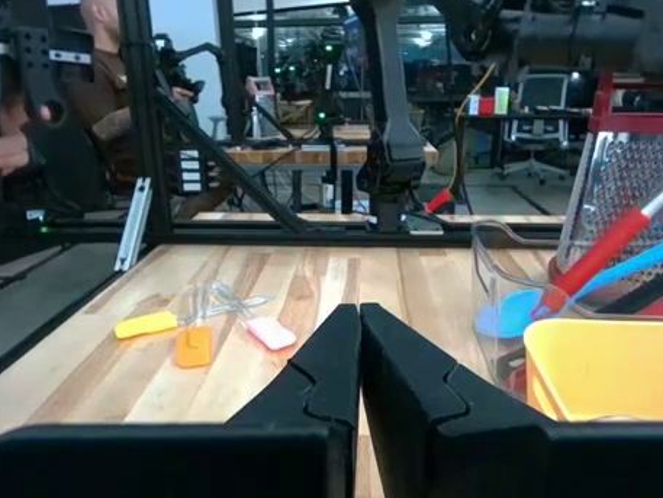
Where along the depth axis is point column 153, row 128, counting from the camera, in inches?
26.7 in
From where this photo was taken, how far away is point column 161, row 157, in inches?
27.5 in
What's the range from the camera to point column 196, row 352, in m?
0.445 m
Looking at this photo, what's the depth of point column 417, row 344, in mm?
84 mm
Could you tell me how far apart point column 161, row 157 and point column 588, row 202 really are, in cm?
56.7 cm
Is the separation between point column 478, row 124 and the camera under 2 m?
nope
